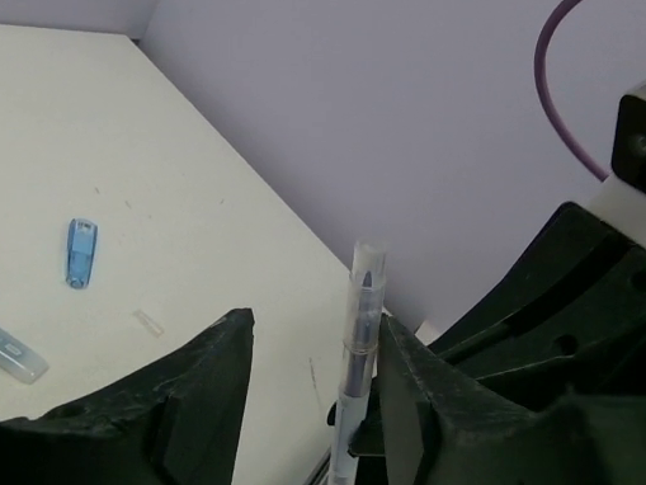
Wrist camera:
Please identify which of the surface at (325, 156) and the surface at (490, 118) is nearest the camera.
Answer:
The surface at (490, 118)
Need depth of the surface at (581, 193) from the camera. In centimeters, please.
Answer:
Around 65.4 centimeters
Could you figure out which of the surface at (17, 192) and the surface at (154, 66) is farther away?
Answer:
The surface at (154, 66)
